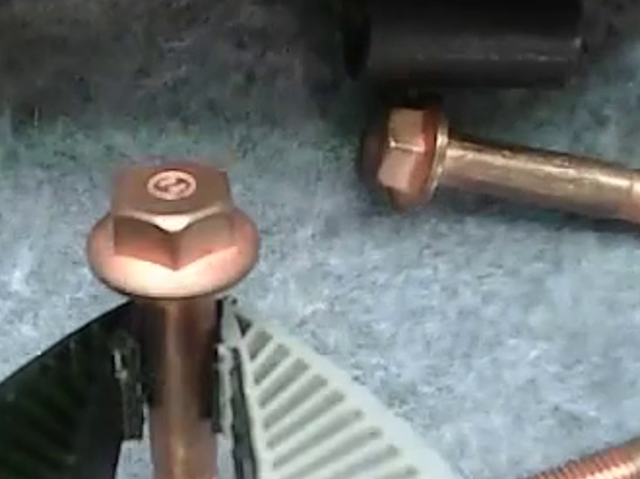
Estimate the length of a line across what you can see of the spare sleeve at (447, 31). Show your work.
Actual span ≈ 3.8 cm
Edges: (344, 31), (582, 31)
Span in the image = 582 − 344 = 238 px
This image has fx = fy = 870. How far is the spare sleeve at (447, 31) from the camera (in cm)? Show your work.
Depth = focal length × actual span ÷ span in the image = 870 × 3.8 ÷ 238 = 13.9 cm
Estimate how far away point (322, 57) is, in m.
0.155
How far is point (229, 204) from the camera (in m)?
0.114
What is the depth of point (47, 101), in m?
0.156
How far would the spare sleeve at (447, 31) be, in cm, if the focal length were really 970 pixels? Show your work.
Depth = focal length × actual span ÷ span in the image = 970 × 3.8 ÷ 238 = 15.5 cm
